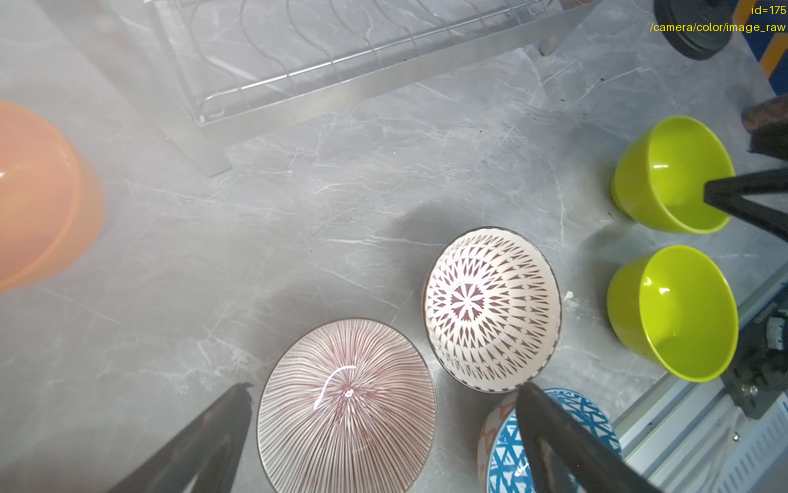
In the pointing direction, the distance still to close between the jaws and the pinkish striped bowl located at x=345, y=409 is 7.4 cm.
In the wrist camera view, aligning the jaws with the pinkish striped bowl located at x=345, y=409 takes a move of 3.1 cm left and 11.8 cm down.
